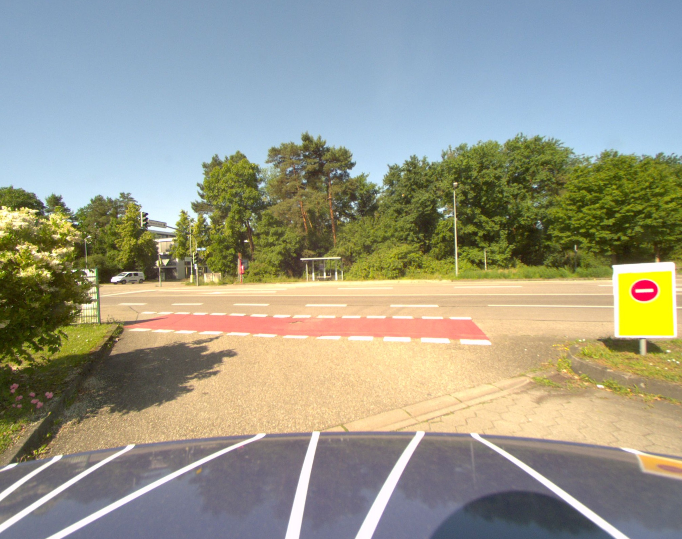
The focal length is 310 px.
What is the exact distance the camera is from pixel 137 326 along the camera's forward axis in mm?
8579

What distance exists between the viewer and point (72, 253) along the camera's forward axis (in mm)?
3293

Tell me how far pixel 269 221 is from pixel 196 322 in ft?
86.8

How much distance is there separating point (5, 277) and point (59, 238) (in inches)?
27.0

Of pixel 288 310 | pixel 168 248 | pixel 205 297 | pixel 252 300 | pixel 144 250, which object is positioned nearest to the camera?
pixel 288 310

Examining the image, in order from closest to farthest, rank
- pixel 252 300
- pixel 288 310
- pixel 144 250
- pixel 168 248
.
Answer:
pixel 288 310 → pixel 252 300 → pixel 144 250 → pixel 168 248

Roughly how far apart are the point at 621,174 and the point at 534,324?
2452 cm

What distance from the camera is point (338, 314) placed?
9830 mm

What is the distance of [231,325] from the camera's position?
8.49 meters

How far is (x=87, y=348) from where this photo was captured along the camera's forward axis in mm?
5714

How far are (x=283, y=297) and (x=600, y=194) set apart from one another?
25.5 metres

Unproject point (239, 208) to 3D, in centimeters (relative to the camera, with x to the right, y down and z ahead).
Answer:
(-1153, -682, 3407)

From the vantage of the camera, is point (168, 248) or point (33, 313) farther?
point (168, 248)

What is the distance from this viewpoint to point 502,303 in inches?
431

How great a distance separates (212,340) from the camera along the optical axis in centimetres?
675

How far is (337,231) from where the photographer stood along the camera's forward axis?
135ft

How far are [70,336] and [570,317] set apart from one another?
1044 cm

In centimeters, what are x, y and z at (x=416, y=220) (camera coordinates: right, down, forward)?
(847, -558, 3667)

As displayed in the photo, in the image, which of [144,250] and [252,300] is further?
[144,250]

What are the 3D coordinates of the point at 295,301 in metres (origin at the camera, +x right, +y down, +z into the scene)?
(-1.98, 1.36, 12.88)

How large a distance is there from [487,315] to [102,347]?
952cm

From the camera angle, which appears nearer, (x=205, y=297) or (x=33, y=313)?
(x=33, y=313)

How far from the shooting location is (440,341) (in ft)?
21.1
